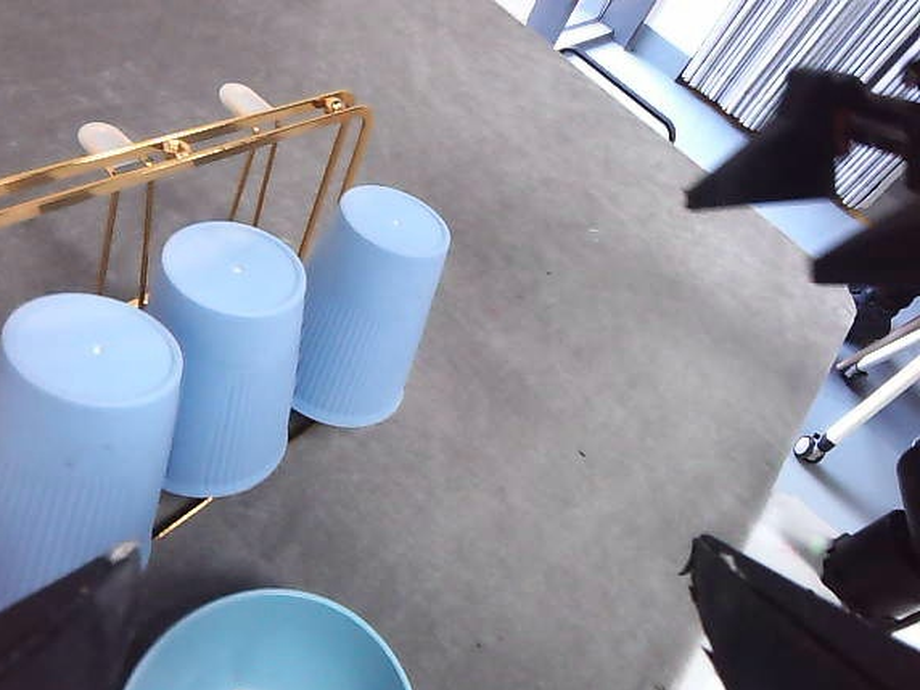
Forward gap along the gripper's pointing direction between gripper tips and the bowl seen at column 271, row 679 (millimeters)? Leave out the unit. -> 157
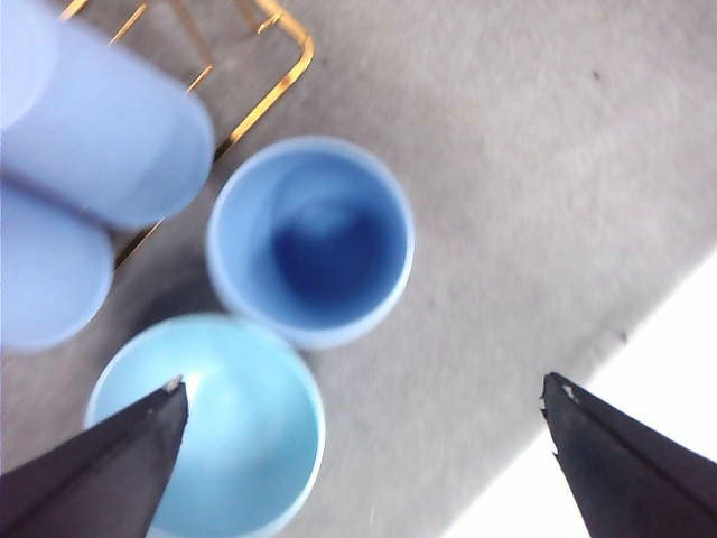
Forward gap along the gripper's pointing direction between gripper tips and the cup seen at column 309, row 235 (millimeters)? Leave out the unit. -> 193
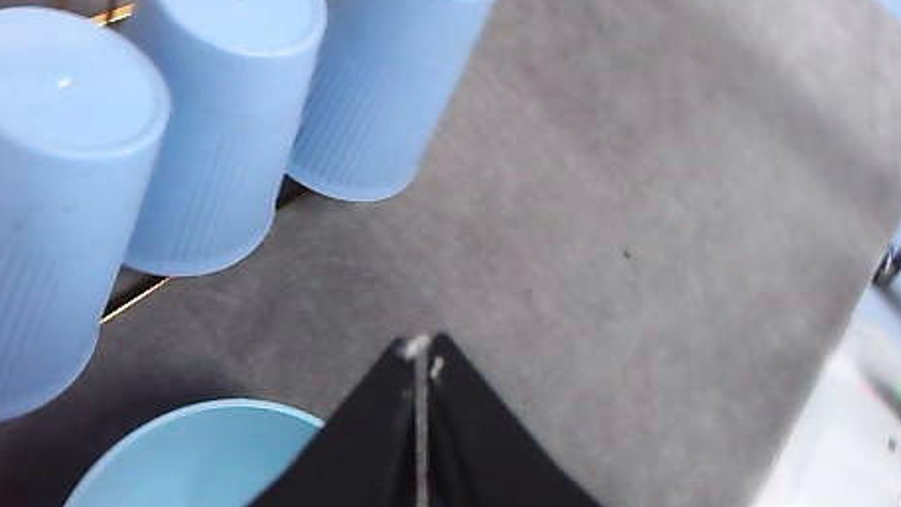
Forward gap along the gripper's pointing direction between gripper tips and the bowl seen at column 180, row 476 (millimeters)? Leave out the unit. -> 145
